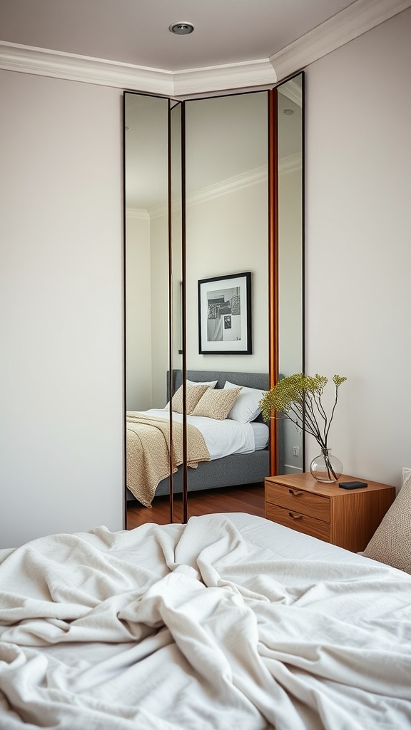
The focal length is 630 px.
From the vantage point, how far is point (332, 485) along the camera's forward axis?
3.15m

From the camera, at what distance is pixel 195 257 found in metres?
3.93

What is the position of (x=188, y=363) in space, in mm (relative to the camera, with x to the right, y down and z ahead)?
(-109, -11, 3939)

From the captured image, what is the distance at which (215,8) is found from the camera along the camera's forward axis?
10.5 ft

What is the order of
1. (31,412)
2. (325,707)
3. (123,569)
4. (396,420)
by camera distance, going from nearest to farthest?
(325,707) < (123,569) < (396,420) < (31,412)

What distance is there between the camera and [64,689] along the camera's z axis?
127 cm

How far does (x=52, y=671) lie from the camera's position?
134 centimetres

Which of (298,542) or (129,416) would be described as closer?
(298,542)

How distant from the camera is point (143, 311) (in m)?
3.97

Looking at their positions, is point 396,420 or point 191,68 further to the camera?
point 191,68

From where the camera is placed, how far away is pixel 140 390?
397cm

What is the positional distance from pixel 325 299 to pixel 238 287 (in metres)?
0.56

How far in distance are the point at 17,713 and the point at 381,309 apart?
2.47 meters

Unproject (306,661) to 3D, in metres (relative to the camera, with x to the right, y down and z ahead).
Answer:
(0.22, 0.63, 1.35)

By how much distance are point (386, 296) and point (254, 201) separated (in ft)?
3.78

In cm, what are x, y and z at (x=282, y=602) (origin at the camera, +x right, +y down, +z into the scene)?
(20, 63, 167)

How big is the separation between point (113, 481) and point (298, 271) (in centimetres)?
171

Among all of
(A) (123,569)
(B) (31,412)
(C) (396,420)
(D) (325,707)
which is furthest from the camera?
(B) (31,412)

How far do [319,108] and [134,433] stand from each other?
2218 millimetres

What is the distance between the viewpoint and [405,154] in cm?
300

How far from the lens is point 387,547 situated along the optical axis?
2412 mm

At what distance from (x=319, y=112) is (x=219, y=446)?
80.1 inches

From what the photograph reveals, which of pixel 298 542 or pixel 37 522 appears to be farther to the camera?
pixel 37 522
